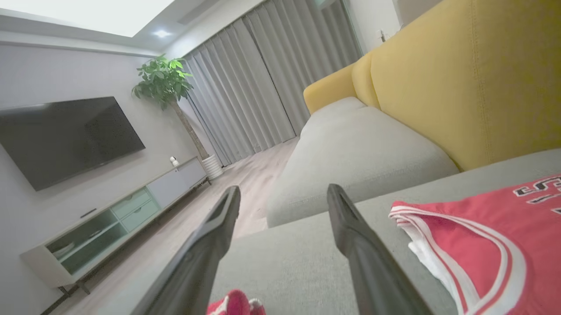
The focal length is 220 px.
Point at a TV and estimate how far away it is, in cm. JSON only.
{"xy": [63, 137], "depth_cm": 198.1}
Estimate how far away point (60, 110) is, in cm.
202.6
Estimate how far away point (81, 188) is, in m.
2.047
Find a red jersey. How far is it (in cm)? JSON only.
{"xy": [485, 244], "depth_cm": 20.7}
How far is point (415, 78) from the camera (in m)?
0.665
